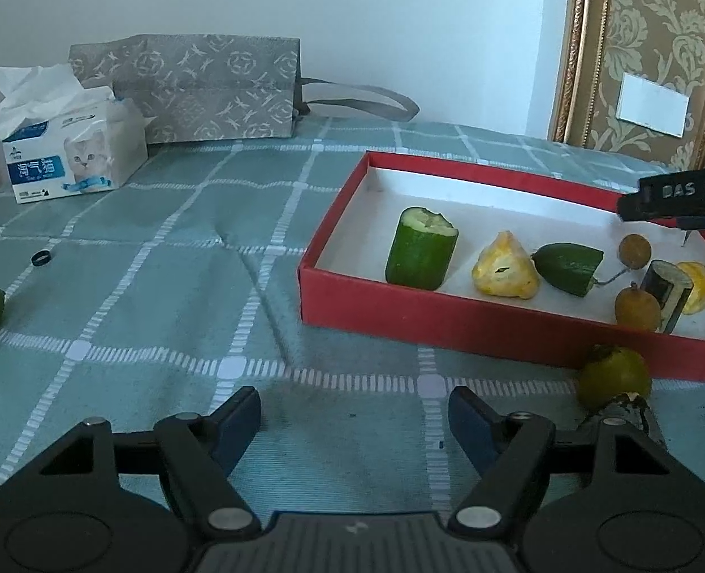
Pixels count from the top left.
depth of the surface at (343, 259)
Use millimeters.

approximately 256 mm

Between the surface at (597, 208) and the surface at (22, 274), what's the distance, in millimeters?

approximately 460 mm

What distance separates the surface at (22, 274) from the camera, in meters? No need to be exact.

approximately 0.23 m

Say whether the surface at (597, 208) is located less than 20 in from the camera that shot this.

yes

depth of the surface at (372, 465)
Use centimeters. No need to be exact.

approximately 15 cm

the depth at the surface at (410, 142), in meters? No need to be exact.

approximately 0.49 m

